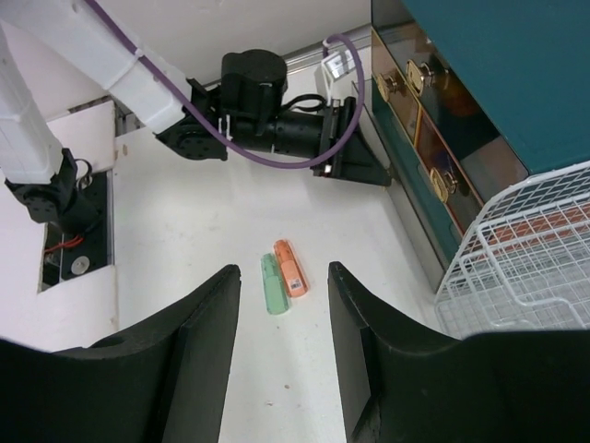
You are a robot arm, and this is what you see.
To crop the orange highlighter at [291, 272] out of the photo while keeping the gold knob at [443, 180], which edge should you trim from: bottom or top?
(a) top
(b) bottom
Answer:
b
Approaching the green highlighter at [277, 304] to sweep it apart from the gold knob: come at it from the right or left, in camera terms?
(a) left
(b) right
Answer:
b
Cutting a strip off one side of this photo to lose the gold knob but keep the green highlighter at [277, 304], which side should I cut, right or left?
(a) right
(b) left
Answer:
a
